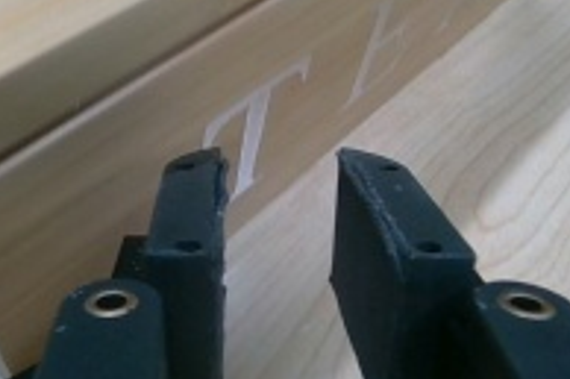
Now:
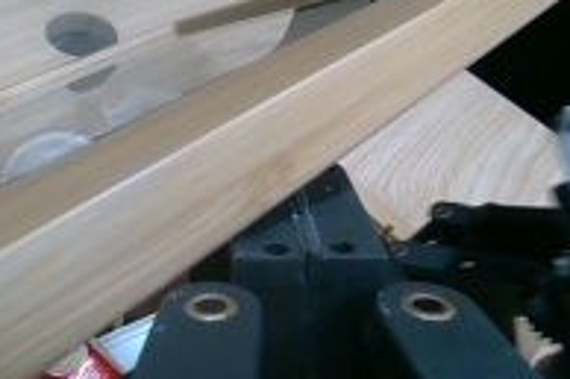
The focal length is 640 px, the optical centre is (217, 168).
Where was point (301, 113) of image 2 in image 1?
moved
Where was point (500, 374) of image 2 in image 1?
on the gripper
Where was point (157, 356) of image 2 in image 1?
on the gripper
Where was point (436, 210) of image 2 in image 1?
moved
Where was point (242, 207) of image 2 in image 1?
moved
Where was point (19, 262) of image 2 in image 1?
moved
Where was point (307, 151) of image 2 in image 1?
moved
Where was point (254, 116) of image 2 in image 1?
moved
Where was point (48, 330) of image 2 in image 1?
moved
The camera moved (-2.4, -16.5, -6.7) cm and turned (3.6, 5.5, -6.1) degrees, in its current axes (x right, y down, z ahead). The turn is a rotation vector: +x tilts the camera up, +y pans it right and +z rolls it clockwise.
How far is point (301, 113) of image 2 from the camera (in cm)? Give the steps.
Same point in image 1: it moved, so can't triangulate
Estimated depth ~ 9.2 cm
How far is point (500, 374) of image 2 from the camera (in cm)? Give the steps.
Same point in image 1: it moves with the camera, so can't triangulate
Estimated depth ~ 6.0 cm
